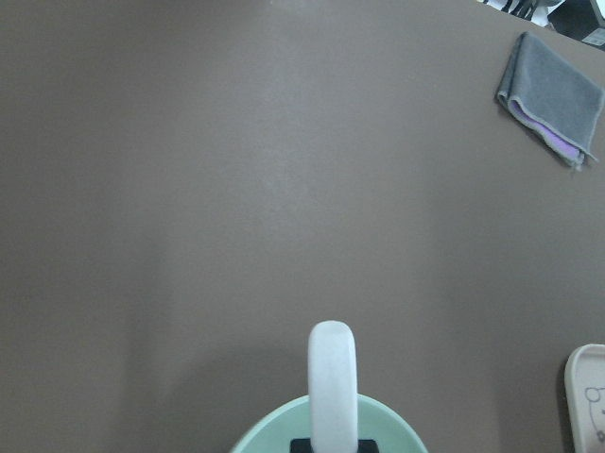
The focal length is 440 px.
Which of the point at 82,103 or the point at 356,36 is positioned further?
the point at 356,36

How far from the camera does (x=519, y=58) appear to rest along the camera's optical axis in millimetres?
503

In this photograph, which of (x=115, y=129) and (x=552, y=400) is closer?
(x=115, y=129)

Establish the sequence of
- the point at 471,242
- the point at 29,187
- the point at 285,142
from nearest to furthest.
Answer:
the point at 29,187 → the point at 285,142 → the point at 471,242

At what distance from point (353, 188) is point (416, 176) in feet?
0.227

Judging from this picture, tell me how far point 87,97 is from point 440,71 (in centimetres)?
33.7

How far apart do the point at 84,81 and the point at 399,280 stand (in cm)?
27.4

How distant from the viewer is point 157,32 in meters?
0.338

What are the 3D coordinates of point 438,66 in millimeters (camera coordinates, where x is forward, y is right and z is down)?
(455, 140, -169)

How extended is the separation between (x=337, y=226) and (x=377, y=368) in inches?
4.32

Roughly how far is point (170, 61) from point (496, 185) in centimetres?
31.8

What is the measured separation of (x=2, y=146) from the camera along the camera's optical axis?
0.269 metres

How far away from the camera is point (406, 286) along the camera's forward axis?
0.353 meters

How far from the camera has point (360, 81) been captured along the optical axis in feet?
1.332

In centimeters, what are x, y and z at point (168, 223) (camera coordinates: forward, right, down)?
(29.4, -9.0, -0.4)

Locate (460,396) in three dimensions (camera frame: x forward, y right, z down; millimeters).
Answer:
(339, 122, 130)

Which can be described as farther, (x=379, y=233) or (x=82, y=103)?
(x=379, y=233)

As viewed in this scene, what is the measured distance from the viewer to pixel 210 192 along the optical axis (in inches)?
12.32

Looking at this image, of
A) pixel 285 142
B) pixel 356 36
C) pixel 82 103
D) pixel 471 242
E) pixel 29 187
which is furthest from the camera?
pixel 356 36

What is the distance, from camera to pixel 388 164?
1.267 feet

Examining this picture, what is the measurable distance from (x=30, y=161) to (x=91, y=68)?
82mm

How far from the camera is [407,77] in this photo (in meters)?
0.432

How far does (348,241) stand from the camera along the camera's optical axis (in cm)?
34.5
